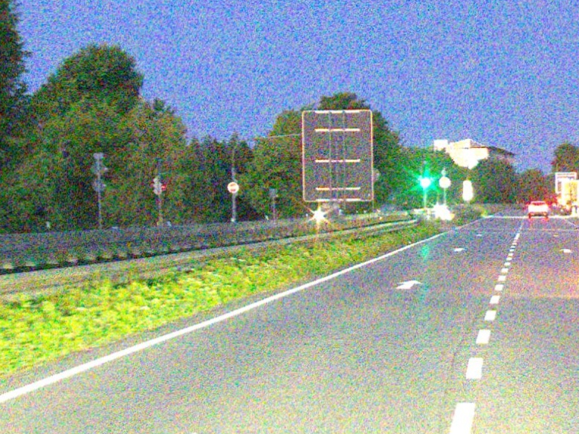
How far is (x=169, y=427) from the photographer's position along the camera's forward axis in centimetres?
1690

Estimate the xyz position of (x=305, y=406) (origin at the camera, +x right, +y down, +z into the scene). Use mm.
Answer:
(122, 1399, 18975)

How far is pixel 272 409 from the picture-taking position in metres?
18.5

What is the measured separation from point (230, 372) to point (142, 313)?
263 inches

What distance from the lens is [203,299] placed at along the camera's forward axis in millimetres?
34244

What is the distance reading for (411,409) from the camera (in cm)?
1869

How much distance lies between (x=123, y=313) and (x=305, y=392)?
26.8ft

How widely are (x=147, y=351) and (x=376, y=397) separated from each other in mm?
5718

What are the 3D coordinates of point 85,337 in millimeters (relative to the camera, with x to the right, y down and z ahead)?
(-2011, 1183, 25083)

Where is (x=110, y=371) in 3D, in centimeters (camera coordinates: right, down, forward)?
(-157, 135, 2239)

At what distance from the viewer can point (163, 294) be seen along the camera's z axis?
101ft

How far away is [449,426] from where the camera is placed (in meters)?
17.3

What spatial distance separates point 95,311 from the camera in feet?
88.0

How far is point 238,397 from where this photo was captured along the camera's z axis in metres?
19.7

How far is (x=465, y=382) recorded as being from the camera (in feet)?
71.1
